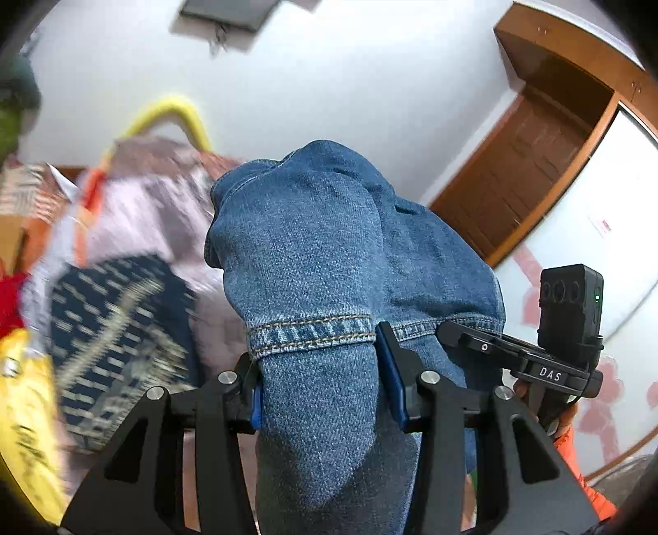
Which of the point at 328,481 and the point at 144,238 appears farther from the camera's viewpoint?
the point at 144,238

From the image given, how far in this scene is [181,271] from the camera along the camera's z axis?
40.6cm

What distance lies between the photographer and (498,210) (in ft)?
5.05

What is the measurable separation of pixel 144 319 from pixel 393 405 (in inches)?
11.13

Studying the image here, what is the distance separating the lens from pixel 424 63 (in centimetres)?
102.9

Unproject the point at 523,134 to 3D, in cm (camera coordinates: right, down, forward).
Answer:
(145.9, -99.1, 129.1)

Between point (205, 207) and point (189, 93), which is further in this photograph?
point (189, 93)

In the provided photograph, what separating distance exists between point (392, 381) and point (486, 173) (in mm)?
2068

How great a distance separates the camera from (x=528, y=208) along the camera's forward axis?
133.6 cm

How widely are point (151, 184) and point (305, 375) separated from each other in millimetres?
482

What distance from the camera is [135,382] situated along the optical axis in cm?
19.3

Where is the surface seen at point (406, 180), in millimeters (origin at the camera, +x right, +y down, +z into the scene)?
(593, -660, 1810)

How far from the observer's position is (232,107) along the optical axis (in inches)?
37.16

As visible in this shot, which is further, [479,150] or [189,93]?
[479,150]

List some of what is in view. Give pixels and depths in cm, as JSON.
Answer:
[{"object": "wooden door", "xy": [531, 165], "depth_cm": 128.4}]

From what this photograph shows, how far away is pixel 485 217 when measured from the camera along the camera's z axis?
1.63 meters

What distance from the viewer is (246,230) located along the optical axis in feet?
0.39

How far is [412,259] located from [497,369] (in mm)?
114
